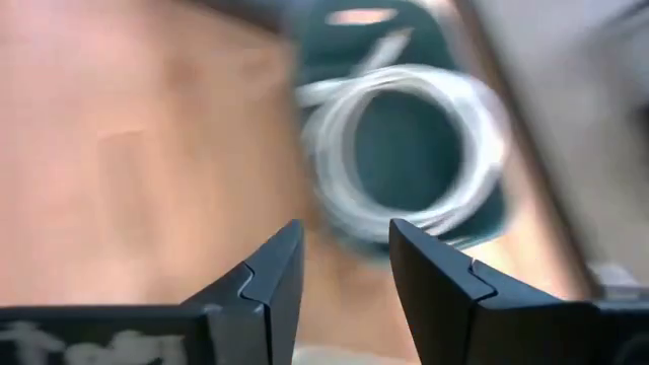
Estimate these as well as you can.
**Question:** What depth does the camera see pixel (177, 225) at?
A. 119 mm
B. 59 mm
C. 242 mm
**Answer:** C

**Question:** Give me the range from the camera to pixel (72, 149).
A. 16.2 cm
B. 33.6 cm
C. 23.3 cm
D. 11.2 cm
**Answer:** C

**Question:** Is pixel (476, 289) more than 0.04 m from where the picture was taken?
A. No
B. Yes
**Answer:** B

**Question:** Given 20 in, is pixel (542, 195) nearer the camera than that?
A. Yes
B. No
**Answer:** A

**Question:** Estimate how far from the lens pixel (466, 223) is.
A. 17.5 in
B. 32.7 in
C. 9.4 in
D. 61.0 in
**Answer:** C

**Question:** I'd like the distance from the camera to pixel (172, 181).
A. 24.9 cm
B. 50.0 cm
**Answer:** A

